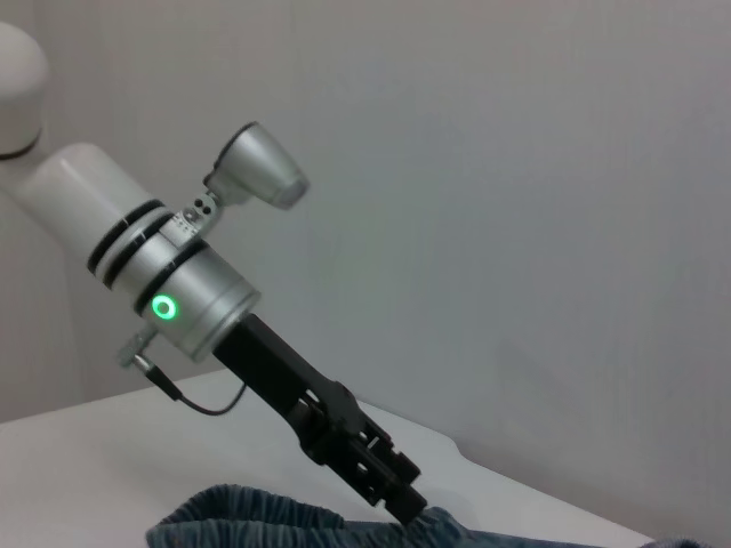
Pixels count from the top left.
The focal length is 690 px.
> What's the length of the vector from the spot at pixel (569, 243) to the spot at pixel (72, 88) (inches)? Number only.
39.9
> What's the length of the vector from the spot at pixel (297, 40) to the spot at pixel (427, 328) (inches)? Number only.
13.0
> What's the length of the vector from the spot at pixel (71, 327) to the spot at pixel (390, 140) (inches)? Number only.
43.0
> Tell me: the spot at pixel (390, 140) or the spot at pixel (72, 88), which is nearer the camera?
spot at pixel (390, 140)
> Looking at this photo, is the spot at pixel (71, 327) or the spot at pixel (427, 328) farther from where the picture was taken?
spot at pixel (71, 327)
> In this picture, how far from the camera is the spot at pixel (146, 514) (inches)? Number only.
21.6
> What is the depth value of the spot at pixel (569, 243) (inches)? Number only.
20.5
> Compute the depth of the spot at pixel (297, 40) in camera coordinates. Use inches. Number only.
28.4
